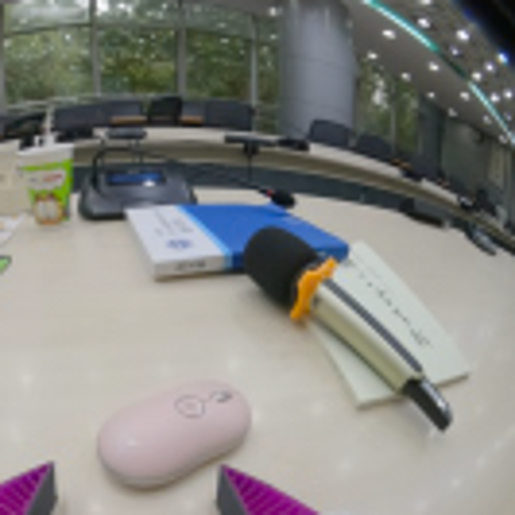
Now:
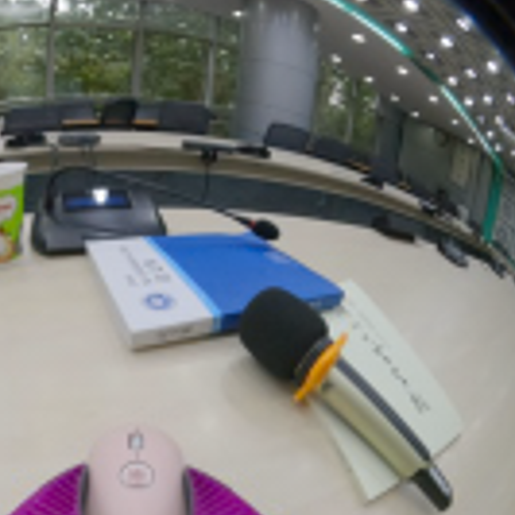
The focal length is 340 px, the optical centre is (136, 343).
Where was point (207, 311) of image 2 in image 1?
[219, 250]
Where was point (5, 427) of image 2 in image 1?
[46, 327]
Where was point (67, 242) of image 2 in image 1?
[109, 208]
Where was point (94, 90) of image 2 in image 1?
[142, 90]
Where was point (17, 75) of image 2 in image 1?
[63, 75]
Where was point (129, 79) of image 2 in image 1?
[175, 78]
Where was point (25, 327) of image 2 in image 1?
[69, 266]
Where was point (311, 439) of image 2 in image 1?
[306, 351]
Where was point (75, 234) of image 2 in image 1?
[116, 202]
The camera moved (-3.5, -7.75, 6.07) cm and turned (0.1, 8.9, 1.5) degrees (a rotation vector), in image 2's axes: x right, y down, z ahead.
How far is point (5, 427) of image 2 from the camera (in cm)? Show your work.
In image 1: (46, 327)
Lens distortion: too large to triangulate
Estimated depth ≈ 24.5 cm
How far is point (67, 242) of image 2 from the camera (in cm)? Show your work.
In image 1: (109, 208)
Lens distortion: too large to triangulate
Estimated depth ≈ 45.7 cm
